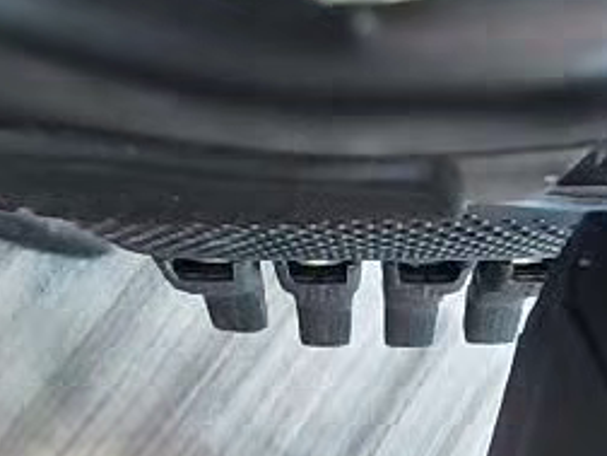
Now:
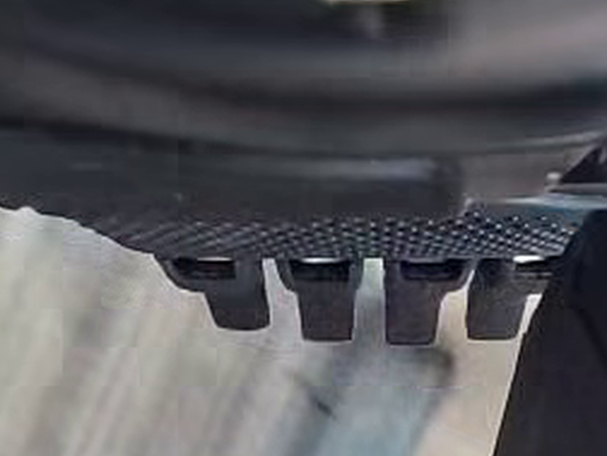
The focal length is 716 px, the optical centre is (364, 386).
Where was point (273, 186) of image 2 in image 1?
on the gripper
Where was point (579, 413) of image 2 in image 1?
on the gripper
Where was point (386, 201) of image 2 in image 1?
on the gripper
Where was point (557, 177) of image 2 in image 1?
on the gripper
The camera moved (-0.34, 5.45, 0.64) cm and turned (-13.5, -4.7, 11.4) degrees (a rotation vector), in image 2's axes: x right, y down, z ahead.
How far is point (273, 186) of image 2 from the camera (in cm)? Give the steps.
Same point in image 1: it moves with the camera, so can't triangulate
Depth by eye ≈ 6.2 cm
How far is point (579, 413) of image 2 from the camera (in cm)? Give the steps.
Same point in image 1: it moves with the camera, so can't triangulate
Depth by eye ≈ 5.6 cm
